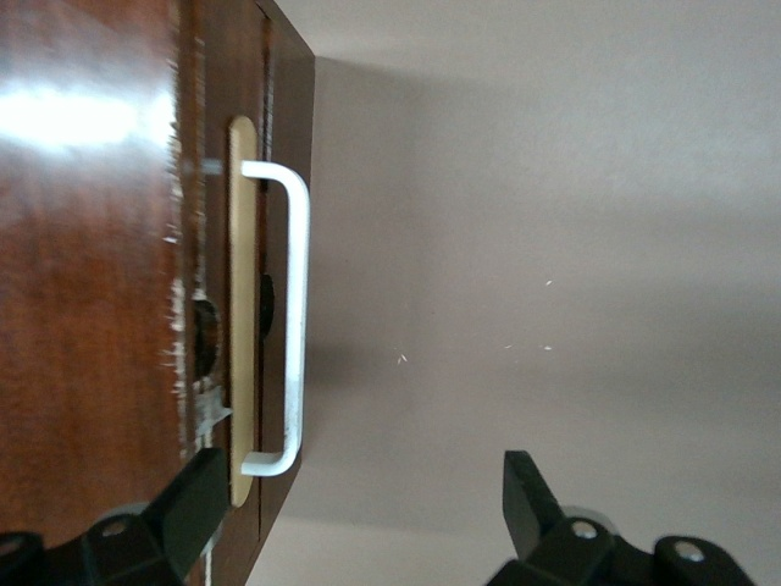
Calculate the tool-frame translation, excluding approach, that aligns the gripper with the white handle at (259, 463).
6.3cm left; 3.4cm down
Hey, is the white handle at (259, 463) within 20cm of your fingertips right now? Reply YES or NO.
YES
